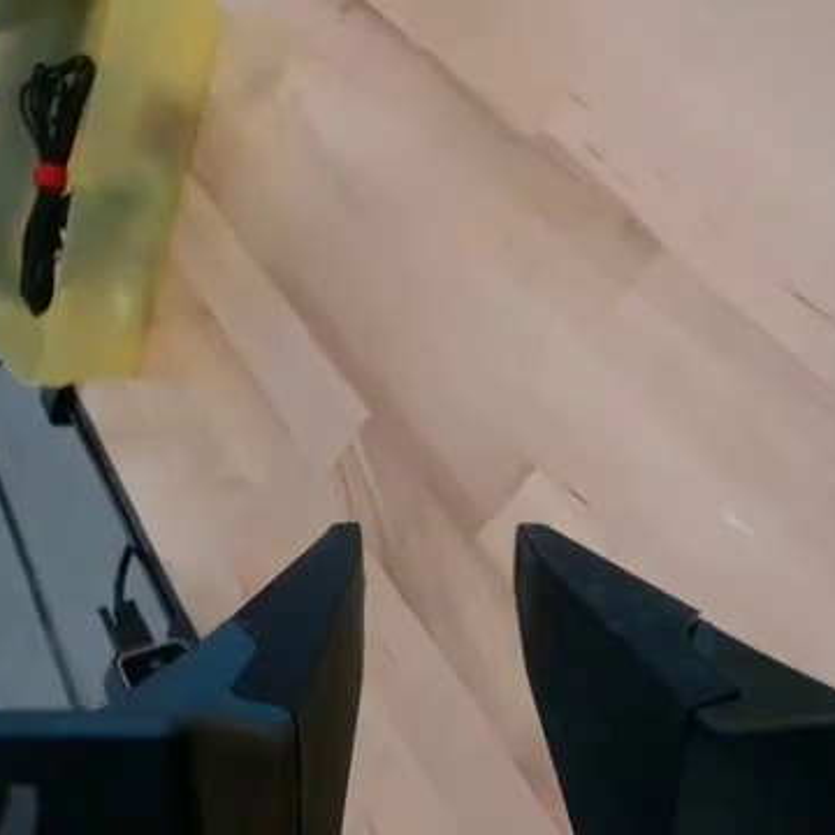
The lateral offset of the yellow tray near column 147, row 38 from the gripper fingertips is 139 millimeters left.
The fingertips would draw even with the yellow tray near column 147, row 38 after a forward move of 368 millimeters.
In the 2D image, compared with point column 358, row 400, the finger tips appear lower.
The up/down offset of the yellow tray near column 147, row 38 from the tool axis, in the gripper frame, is 111 millimeters up.
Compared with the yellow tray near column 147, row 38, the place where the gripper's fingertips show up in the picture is lower.
